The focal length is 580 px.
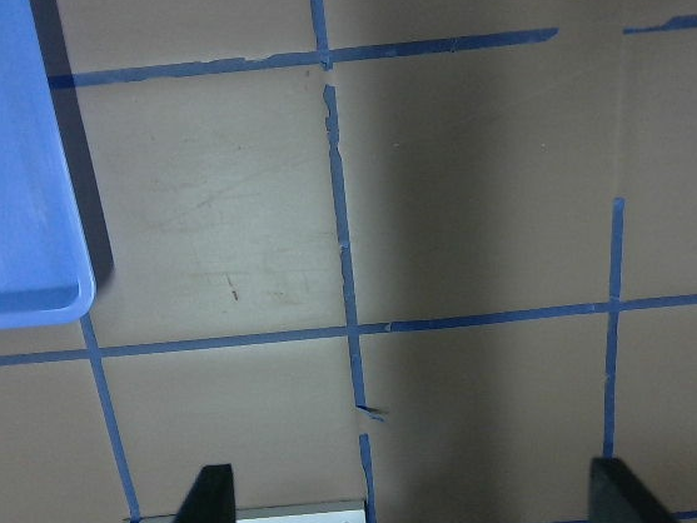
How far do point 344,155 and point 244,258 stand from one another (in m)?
0.126

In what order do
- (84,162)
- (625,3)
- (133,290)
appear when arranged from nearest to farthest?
(625,3)
(84,162)
(133,290)

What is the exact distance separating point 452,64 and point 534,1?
0.077m

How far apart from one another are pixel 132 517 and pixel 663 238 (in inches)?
22.94

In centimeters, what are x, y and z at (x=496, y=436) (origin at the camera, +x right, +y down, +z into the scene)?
(14.6, 17.2, 56.8)

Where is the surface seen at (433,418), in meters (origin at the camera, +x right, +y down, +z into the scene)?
(0.083, 0.153, 0.562)

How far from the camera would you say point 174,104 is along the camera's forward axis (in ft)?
1.551

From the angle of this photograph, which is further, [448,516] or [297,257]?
[448,516]

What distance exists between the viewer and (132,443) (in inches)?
22.52

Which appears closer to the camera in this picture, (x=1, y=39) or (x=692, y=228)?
(x=1, y=39)

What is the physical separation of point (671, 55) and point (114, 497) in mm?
653

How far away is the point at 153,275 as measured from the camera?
20.41 inches

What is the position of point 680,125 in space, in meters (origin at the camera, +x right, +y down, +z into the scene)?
(0.275, -0.113, 0.475)

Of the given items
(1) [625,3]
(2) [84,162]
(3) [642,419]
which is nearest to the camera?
(1) [625,3]

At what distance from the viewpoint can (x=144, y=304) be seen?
0.527m

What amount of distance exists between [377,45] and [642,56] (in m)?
0.212

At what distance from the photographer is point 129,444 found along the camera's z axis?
0.572 meters

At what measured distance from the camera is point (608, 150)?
482mm

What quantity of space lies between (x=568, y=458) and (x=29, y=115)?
0.582m

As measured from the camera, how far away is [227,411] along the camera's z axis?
1.839 ft

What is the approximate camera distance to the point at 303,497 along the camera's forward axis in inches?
23.25

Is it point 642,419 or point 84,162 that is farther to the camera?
point 642,419

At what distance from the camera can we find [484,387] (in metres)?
0.551
